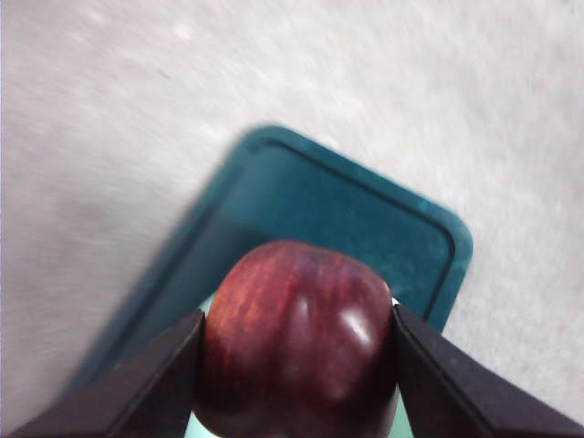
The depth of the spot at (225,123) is 28.5cm.
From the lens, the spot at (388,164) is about 28.1cm away.
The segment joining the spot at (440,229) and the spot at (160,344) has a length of 20.4cm.
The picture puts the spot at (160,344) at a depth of 9.9cm.
